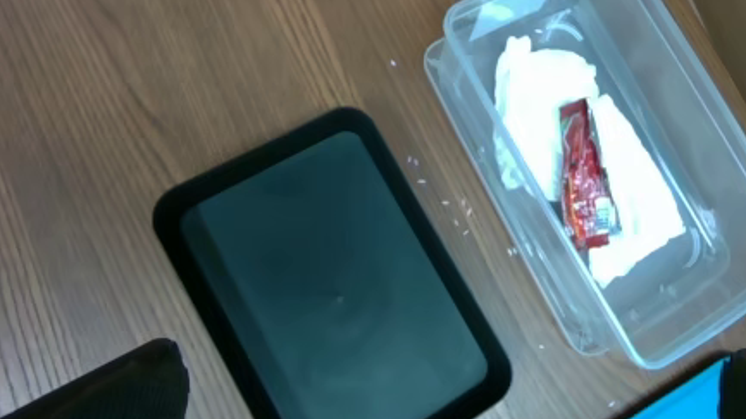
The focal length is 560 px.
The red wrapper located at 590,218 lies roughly 0.420 meters from the fingertips.
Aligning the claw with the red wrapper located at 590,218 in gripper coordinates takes 0.118 meters to the right and 0.182 meters down.
